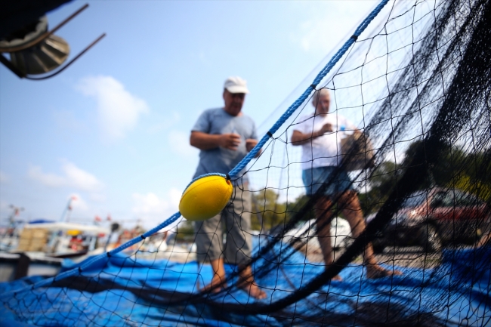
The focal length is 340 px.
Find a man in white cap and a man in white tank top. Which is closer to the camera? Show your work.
Man in white cap: pixel (222, 158), depth ≈ 311.5 cm
Man in white tank top: pixel (326, 171), depth ≈ 260.5 cm
Depths: 260.5 < 311.5
Answer: man in white tank top
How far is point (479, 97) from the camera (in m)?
1.680
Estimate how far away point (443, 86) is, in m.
1.828
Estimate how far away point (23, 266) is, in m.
3.801
